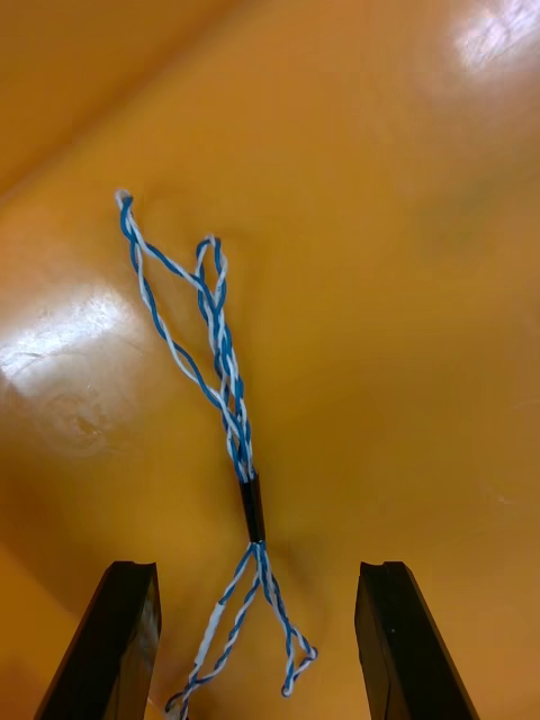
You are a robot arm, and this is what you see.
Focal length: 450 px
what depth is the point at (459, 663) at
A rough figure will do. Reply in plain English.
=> The depth at the point at (459, 663) is 14 centimetres.
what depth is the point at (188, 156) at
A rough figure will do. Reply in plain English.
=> The depth at the point at (188, 156) is 10 centimetres.
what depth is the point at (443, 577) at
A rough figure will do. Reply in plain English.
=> The depth at the point at (443, 577) is 13 centimetres.
